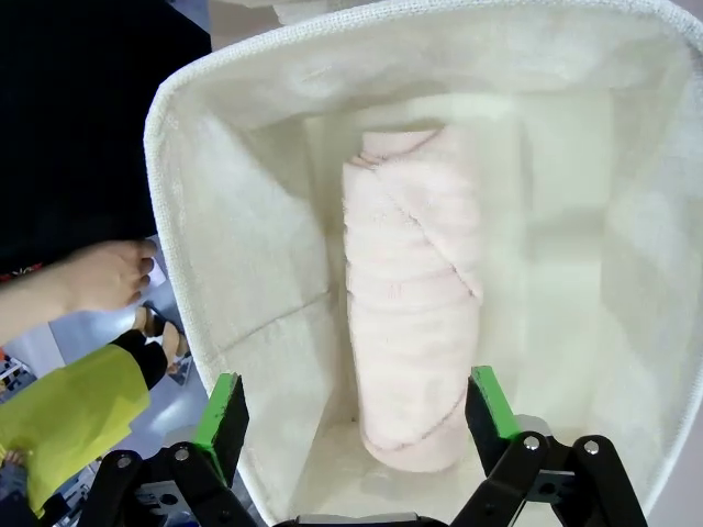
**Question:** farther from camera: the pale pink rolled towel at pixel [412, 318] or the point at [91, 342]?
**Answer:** The point at [91, 342].

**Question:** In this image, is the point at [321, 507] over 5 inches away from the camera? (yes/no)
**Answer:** Yes.

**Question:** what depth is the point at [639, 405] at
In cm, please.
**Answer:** 15.9 centimetres.

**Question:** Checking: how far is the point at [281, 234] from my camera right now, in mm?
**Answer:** 222 millimetres.

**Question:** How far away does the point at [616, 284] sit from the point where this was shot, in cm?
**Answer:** 20.1 centimetres.

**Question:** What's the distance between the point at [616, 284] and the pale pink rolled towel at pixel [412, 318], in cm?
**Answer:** 12.8 centimetres.

